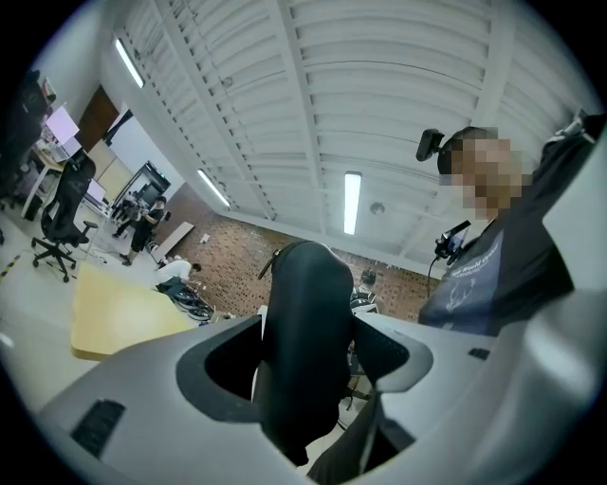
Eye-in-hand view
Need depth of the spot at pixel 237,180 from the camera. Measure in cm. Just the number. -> 295.6
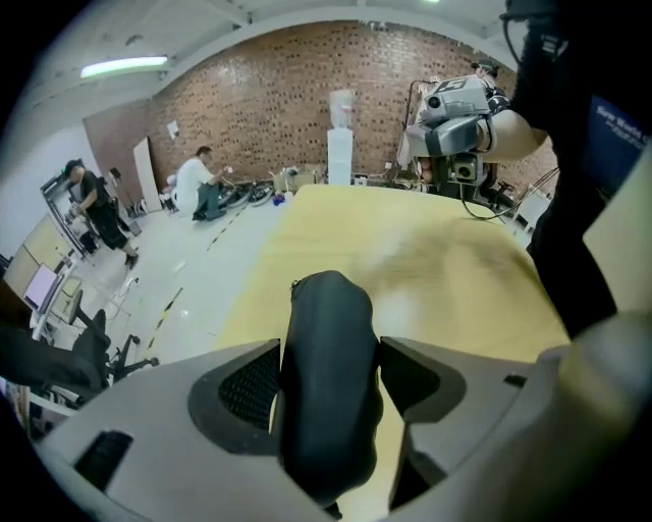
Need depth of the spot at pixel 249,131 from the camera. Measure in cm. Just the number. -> 178.4
